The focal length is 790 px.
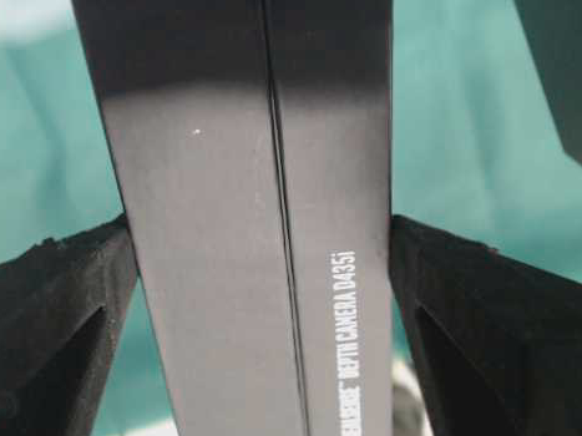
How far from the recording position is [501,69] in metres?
0.524

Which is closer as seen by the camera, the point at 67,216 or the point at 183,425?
the point at 183,425

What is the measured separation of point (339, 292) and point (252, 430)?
1.78 inches

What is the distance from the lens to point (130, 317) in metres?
0.564

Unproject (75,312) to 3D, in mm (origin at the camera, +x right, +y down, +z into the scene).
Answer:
(-34, 15, 124)

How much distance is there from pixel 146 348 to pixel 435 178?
240mm

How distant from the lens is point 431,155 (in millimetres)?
543

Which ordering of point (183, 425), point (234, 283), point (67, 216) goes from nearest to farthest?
point (234, 283) < point (183, 425) < point (67, 216)

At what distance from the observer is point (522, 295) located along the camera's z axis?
0.112m

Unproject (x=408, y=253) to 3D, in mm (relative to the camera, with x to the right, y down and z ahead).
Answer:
(22, 7, 148)

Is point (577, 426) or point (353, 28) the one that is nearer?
point (577, 426)

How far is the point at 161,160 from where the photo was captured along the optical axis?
143mm

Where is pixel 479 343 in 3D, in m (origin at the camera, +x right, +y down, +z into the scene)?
(0.026, 0.018, 0.113)

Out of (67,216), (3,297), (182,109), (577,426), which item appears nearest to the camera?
(577,426)

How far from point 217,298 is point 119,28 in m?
0.061

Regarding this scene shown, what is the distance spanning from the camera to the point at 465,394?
0.133 m

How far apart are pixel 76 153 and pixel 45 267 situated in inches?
15.28

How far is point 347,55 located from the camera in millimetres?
132

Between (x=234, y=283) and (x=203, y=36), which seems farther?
(x=234, y=283)

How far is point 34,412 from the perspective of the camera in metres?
0.129

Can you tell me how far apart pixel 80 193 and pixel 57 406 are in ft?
1.298

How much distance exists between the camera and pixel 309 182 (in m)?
0.148

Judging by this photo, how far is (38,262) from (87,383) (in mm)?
23
